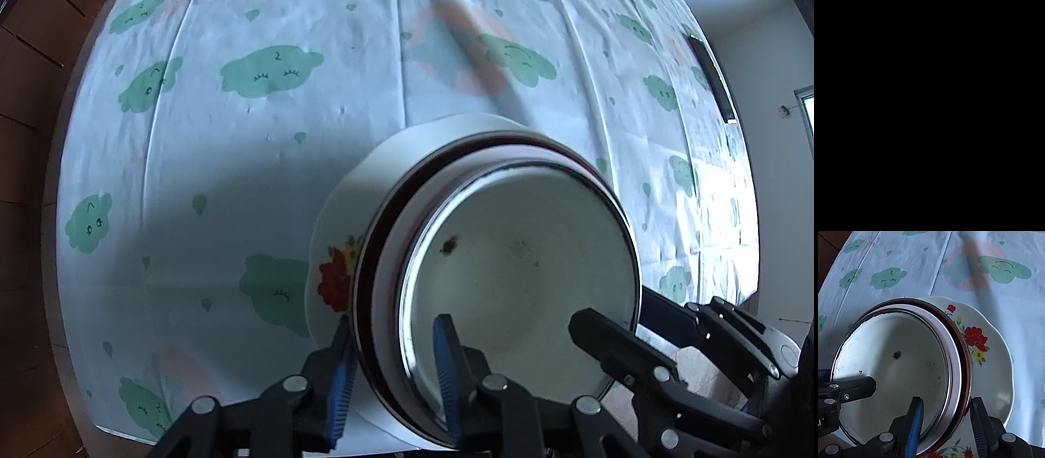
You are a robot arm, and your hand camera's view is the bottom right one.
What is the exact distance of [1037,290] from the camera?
18.4cm

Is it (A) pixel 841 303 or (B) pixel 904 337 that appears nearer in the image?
(B) pixel 904 337

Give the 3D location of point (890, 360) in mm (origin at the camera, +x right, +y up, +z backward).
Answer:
(-40, -15, -176)

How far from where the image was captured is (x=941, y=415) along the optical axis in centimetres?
10.1

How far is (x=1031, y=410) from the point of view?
153 mm

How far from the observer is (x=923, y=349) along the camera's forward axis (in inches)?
6.33

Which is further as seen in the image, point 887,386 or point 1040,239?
point 1040,239

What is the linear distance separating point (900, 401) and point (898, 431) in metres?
0.080

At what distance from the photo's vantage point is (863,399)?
0.528 ft

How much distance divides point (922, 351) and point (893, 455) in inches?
4.03

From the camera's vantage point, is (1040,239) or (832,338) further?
(832,338)

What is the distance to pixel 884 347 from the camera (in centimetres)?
17.1

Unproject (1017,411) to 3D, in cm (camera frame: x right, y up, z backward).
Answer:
(8.4, -6.6, -15.8)

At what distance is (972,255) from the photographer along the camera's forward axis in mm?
231

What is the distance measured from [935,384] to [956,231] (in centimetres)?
24.8

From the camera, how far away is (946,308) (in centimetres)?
17.6

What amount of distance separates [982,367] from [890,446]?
110mm

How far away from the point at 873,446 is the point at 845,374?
9.7 cm

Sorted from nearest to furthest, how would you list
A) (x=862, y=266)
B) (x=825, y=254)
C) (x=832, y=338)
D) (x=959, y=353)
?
(x=959, y=353) < (x=832, y=338) < (x=862, y=266) < (x=825, y=254)

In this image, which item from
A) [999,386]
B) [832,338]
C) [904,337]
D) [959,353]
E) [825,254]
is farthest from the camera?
[825,254]

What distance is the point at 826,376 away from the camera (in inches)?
5.99

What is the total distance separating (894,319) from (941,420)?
0.086 m

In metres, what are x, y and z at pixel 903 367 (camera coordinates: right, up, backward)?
(-0.027, -0.021, -0.173)
